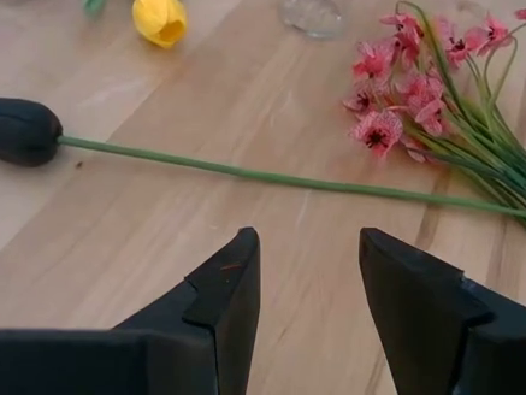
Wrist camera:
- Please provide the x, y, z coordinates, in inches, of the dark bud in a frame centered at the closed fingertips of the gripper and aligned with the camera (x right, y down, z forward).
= (-5.4, -1.8, 3.2)
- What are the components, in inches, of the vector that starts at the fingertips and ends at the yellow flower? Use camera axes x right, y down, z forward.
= (-3.2, -5.0, 5.2)
